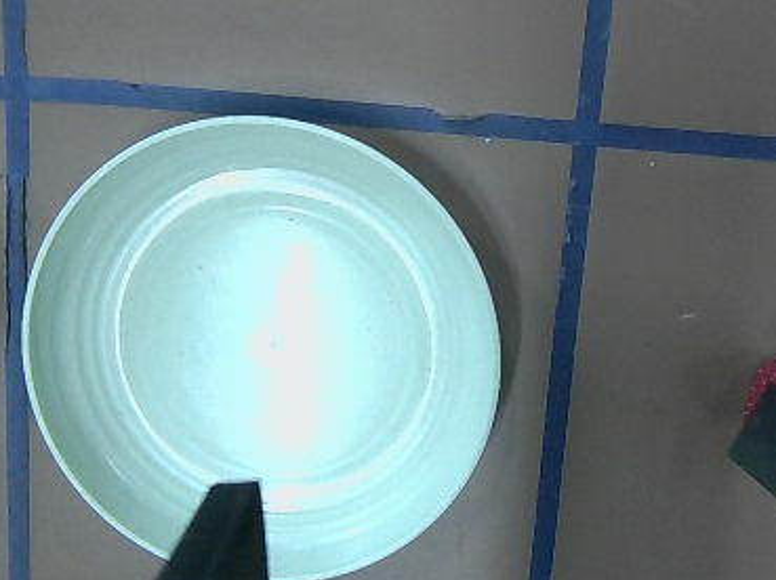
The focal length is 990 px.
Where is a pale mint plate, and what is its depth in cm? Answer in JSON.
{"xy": [257, 303], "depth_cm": 41.6}
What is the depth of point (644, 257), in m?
0.412
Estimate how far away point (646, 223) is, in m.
0.409
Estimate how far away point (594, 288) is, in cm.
41.6
